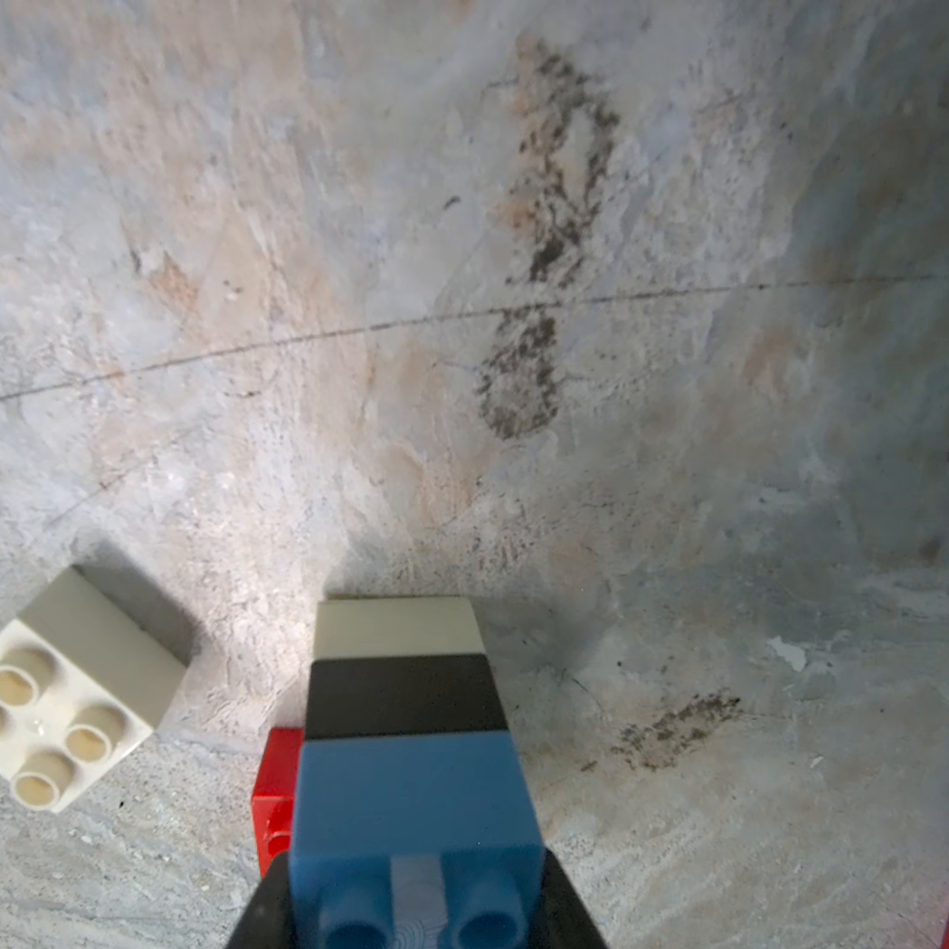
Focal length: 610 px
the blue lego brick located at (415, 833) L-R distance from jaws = 0.001 m to the right
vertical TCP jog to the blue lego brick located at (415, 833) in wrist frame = 0.021 m up
